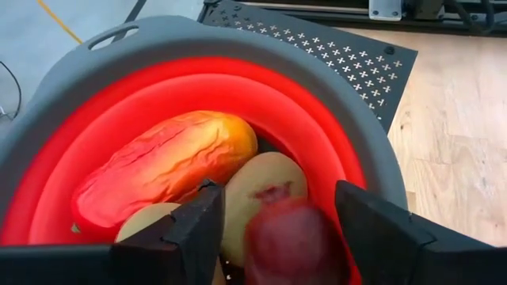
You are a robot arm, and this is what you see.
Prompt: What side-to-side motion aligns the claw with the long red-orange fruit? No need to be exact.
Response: 6 centimetres left.

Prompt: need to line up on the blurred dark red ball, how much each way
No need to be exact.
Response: 0 centimetres right, then 1 centimetre down.

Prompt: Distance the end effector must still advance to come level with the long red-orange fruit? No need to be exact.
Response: ~3 centimetres.

